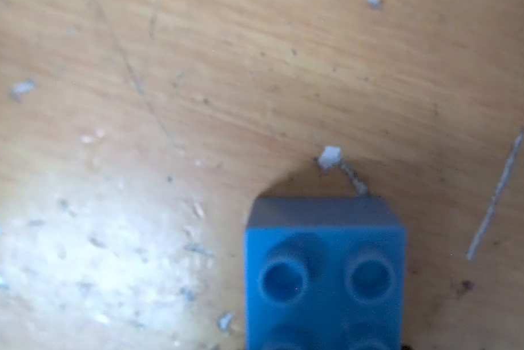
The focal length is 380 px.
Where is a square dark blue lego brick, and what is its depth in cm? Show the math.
Position in the image: (324, 246)
Edge pixels: (246, 347), (399, 347)
Size in the image = 399 - 246 = 153 px
Real size ≈ 2.9 cm
Distance from the camera = focal length * real size / size in the image = 380 * 2.9 / 153 = 7.2 cm
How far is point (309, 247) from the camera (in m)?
0.071
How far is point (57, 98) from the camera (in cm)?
8.3
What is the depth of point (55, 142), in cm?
8.5
